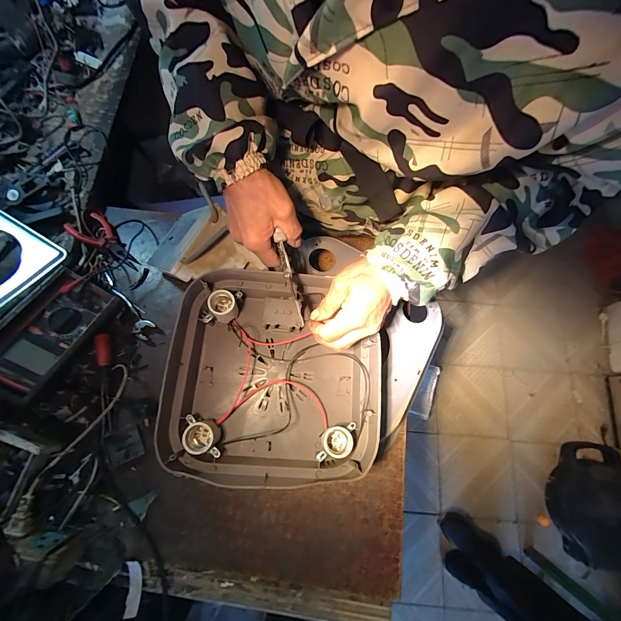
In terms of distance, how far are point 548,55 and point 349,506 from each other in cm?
53.3

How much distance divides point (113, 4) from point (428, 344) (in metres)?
1.118

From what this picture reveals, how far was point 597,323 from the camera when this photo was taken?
1.274 meters

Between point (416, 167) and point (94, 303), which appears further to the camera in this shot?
point (94, 303)

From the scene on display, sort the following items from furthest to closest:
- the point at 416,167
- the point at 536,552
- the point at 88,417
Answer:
the point at 536,552 > the point at 88,417 > the point at 416,167

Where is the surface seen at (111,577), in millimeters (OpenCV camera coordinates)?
(-293, 392, 416)

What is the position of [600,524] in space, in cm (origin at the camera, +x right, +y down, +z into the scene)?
(95.4, 70.8, 94.5)

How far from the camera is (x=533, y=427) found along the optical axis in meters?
1.149

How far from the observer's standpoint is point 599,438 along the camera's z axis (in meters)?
1.105

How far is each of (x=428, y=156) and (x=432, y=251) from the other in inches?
3.55

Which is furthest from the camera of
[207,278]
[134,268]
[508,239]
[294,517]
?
[134,268]

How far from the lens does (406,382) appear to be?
430mm

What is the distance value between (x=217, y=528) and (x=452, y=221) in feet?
1.732

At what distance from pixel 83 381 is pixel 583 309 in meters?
1.872

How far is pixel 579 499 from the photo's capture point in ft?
3.227

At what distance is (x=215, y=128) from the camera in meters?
0.294

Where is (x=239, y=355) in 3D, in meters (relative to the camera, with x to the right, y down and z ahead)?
(-0.103, 0.066, 0.417)

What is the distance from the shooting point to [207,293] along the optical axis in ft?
1.338

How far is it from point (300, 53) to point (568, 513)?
147.1 centimetres

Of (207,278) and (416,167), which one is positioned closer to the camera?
(416,167)

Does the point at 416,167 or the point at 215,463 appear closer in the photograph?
the point at 416,167

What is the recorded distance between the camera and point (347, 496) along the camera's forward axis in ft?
1.447

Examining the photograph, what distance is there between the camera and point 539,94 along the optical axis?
19.9cm
